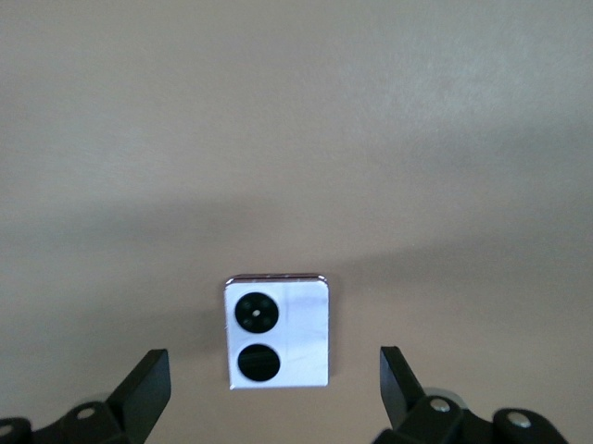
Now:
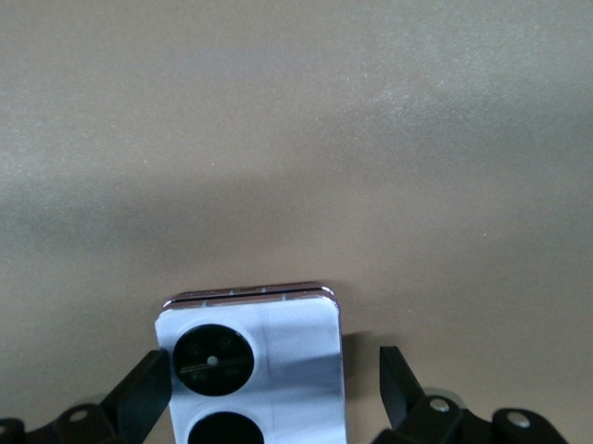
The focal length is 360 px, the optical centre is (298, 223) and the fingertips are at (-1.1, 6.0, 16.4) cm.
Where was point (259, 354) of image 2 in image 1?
[282, 311]
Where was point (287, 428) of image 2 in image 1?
[294, 356]
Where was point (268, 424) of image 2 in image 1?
[283, 353]
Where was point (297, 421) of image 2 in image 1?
[301, 352]
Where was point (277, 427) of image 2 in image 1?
[289, 355]
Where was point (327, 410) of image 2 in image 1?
[318, 347]
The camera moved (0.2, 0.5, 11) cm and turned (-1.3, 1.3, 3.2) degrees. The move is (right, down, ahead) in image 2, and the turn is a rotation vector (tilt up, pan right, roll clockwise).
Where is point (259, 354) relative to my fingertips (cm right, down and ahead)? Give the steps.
Same point in image 1: (282, 311)
Lens distortion: small
Without the rotation = (282, 311) rotated by (1.3, -1.3, -3.2) degrees = (279, 303)
Parallax in y = 303 − 354 = -51 px
Pixels from centre = 303 − 223 = 80 px
Depth = (focal length × move down − pixels from centre × move ahead) ÷ parallax = (360 × 0.5 − 80 × 11) ÷ (-51) = (180 − 880) ÷ (-51) = -700 ÷ (-51) = 13.7 cm
Right of the camera = (x − centre x) × depth ÷ focal length = (259 − 298) × 13.7 ÷ 360 = -1.5 cm
Down from the camera = (y − centre y) × depth ÷ focal length = (354 − 223) × 13.7 ÷ 360 = 5.0 cm
From the fingertips = (right, down, depth) − fingertips = (-1.5, 5.0, 13.7) − (-1.1, 6.0, 16.4) = (-0.4, -1.0, -2.7) cm
Between the fingers? maybe
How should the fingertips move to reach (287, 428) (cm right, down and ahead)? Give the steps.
Same point in image 1: (294, 356)
Lens distortion: small
Without the rotation = (294, 356) rotated by (1.3, -1.3, -3.2) degrees = (293, 347)
Parallax in y = 347 − 428 = -81 px
Pixels from centre = 347 − 223 = 124 px
Depth = (focal length × move down − pixels from centre × move ahead) ÷ parallax = (360 × 0.5 − 124 × 11) ÷ (-81) = (180 − 1364) ÷ (-81) = -1184 ÷ (-81) = 14.6 cm
Right of the camera = (x − centre x) × depth ÷ focal length = (287 − 298) × 14.6 ÷ 360 = -0.4 cm
Down from the camera = (y − centre y) × depth ÷ focal length = (428 − 223) × 14.6 ÷ 360 = 8.3 cm
From the fingertips = (right, down, depth) − fingertips = (-0.4, 8.3, 14.6) − (-1.1, 6.0, 16.4) = (0.7, 2.3, -1.8) cm
Between the fingers? no
